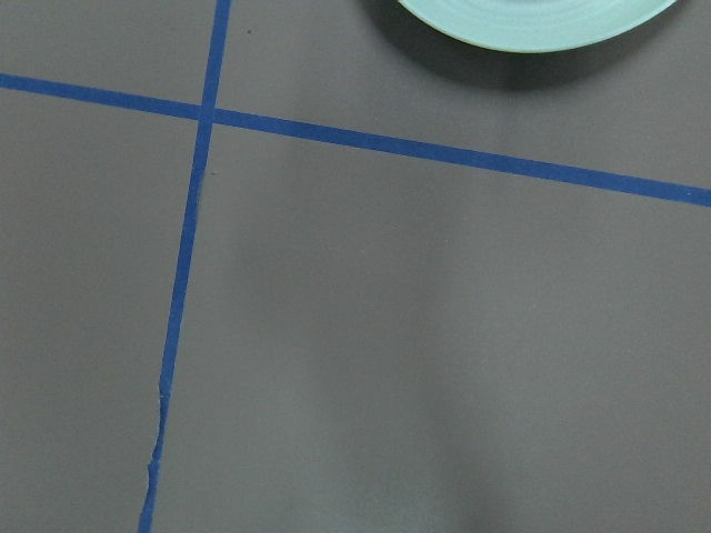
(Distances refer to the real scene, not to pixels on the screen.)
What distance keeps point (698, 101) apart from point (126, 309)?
1.323 ft

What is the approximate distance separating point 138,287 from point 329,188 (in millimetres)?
158

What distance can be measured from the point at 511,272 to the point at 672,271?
98 millimetres

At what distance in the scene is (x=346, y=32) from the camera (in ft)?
1.094

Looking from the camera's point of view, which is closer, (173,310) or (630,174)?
(630,174)

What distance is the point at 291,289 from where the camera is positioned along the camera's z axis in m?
0.356

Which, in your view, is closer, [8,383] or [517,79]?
[517,79]

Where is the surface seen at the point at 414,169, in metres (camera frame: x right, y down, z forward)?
(0.039, -0.063, 0.336)

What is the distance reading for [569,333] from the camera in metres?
0.334

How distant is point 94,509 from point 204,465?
101 millimetres

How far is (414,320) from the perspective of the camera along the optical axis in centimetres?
34.7

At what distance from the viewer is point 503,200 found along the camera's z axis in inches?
13.02

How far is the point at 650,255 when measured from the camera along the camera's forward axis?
32.2 cm

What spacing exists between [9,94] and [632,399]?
48.1 centimetres

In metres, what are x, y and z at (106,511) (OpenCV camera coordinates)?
(-0.193, 0.191, 0.395)

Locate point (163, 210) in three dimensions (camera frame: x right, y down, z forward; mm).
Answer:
(-136, -39, 363)

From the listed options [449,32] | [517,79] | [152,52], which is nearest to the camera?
[449,32]

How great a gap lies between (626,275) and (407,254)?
0.139m

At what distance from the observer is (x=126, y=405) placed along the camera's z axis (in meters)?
0.383

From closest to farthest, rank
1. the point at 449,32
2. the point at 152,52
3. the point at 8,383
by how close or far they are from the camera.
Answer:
the point at 449,32, the point at 152,52, the point at 8,383

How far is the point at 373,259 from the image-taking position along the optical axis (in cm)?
34.6

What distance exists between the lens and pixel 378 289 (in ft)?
1.142

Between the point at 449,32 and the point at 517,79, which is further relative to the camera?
the point at 517,79
